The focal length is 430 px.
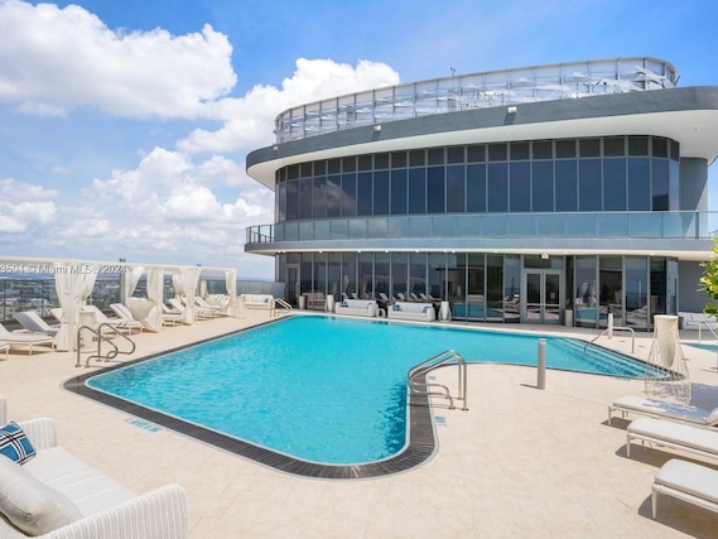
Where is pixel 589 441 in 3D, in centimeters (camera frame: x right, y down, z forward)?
(312, 231, 566)

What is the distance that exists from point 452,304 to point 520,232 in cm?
483

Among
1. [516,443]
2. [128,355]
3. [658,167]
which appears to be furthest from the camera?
[658,167]

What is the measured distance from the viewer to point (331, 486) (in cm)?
438

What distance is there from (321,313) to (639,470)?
18.3 meters

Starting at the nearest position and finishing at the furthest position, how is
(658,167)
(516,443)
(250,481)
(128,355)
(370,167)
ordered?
(250,481) → (516,443) → (128,355) → (658,167) → (370,167)

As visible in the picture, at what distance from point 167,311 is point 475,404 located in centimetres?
1575

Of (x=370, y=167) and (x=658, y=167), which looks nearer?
(x=658, y=167)

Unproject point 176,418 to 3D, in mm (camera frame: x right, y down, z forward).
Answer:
(-2719, 2213, 6405)

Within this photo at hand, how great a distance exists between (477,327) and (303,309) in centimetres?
1035

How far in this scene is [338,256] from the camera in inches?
928

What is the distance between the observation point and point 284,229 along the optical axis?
24130 millimetres

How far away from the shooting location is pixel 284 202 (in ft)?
86.9

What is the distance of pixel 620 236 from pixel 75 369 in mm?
18066

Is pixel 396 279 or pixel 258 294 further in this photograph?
pixel 258 294

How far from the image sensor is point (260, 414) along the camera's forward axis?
7285 millimetres

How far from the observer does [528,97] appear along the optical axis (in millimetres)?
19459

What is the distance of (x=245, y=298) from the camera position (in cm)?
2598

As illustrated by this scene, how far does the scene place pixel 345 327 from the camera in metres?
18.2

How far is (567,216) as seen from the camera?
16.9 m

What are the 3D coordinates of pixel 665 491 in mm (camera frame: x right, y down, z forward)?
(2730, 1975, 3719)

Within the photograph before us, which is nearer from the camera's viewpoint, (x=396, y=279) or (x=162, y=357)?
(x=162, y=357)

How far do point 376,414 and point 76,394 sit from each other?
531 centimetres
